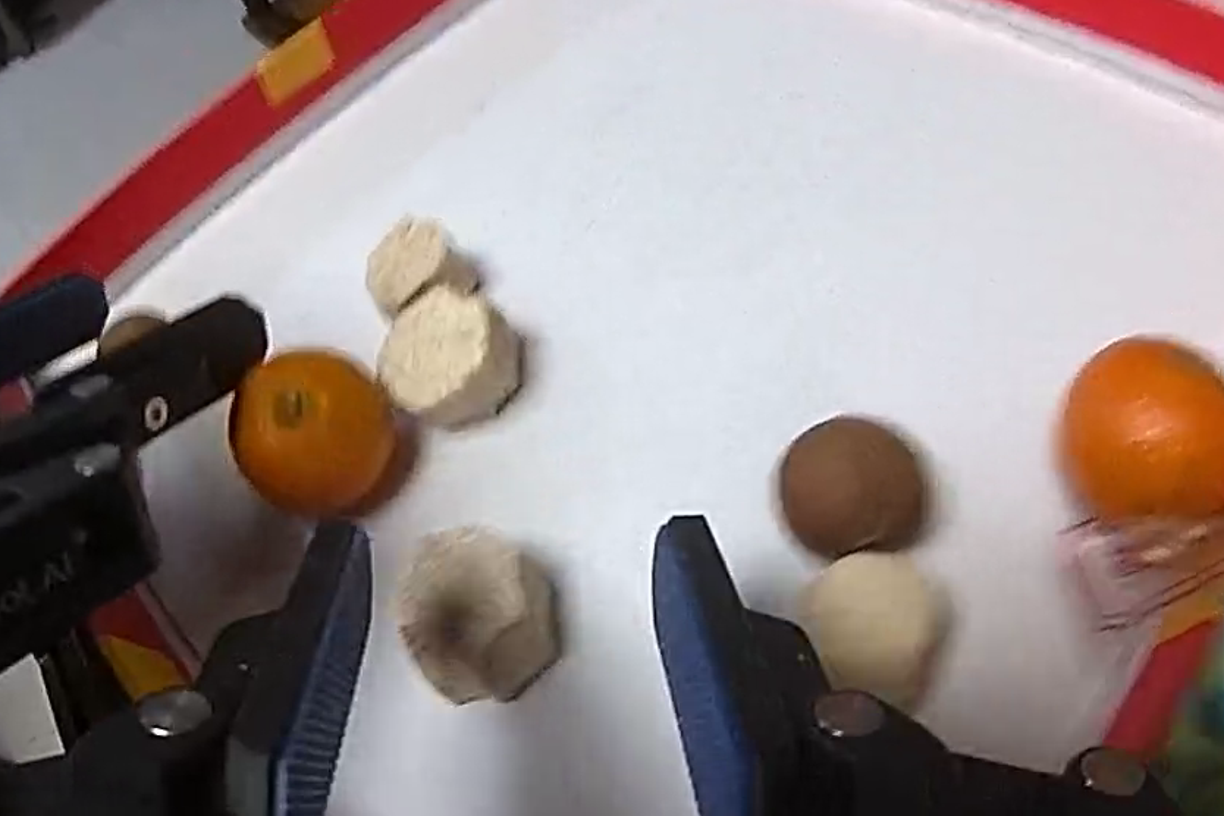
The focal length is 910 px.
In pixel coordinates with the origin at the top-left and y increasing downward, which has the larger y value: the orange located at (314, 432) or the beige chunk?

the beige chunk

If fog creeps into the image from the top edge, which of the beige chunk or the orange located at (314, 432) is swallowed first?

the orange

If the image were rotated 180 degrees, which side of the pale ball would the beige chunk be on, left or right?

right

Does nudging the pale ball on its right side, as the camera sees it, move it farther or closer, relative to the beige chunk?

closer

